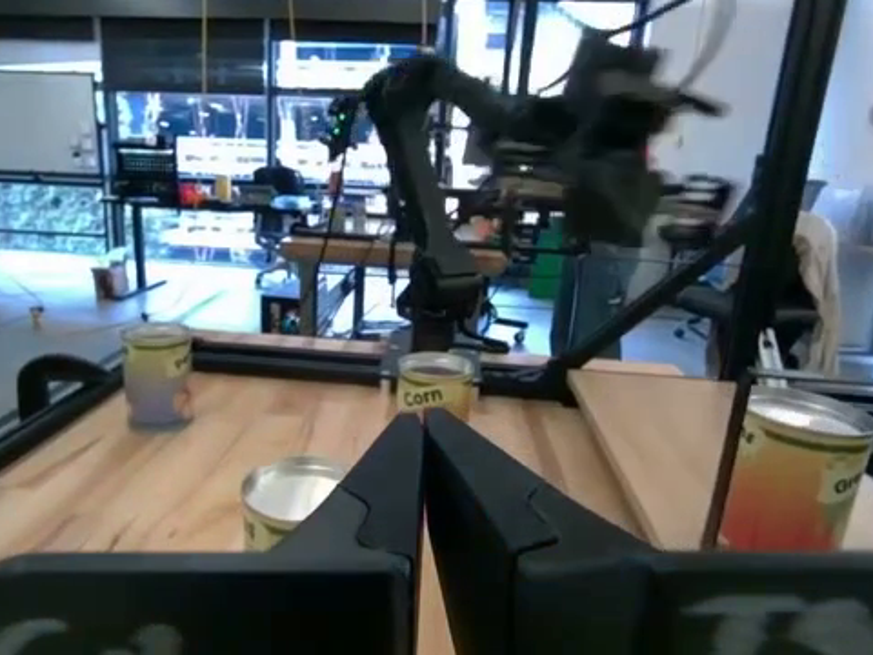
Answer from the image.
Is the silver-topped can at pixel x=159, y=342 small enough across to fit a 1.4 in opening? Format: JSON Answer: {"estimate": false}
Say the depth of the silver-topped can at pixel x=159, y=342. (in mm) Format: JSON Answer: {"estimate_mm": 568}
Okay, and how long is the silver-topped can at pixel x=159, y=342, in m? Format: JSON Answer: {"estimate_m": 0.103}
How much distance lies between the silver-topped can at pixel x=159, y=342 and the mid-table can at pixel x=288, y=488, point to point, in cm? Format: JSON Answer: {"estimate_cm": 30.4}
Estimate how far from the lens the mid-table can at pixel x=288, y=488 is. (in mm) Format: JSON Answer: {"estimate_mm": 317}
